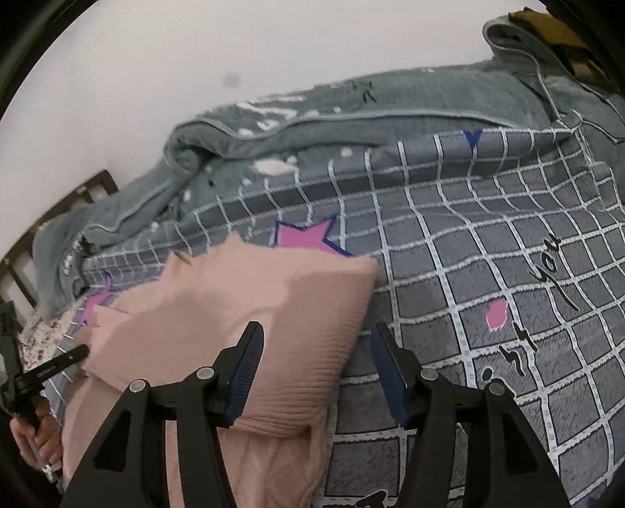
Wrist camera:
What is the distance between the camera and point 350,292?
Approximately 16.8cm.
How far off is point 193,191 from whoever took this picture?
It's roughly 34.9cm from the lens.
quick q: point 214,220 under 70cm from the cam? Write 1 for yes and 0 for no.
1
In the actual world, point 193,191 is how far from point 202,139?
They're about 8.9cm apart.
